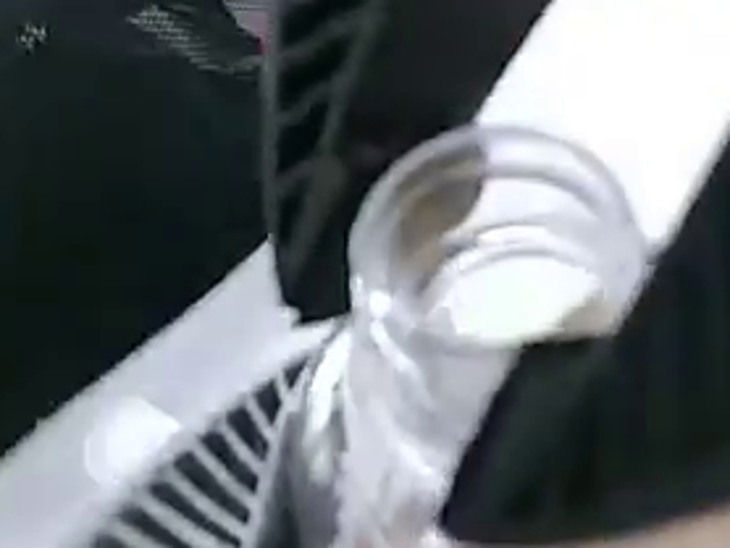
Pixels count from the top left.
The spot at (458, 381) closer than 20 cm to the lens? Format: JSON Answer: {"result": true}
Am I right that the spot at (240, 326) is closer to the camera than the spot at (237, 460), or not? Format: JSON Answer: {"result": false}
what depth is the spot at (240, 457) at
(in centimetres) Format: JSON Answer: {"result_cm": 10.5}
